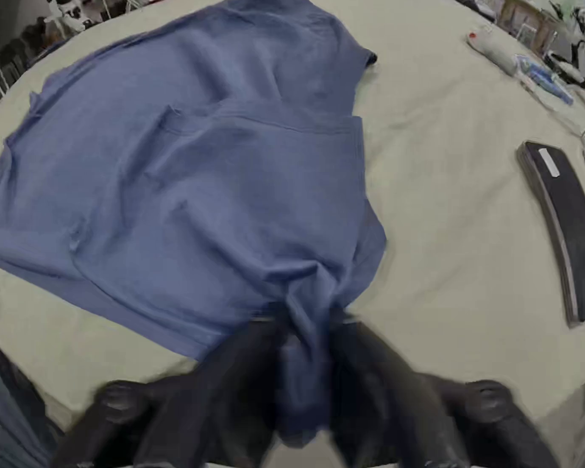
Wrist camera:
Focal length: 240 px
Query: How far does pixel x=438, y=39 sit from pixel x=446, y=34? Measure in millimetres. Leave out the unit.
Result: 51
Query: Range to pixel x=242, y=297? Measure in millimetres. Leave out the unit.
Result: 120
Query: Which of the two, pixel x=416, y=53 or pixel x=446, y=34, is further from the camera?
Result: pixel x=446, y=34
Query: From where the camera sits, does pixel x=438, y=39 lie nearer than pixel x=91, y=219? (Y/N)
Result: N
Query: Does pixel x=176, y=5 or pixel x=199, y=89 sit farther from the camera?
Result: pixel x=176, y=5
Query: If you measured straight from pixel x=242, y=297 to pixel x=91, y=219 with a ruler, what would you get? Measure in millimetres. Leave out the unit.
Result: 126
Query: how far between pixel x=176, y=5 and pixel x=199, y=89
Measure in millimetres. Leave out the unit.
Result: 598
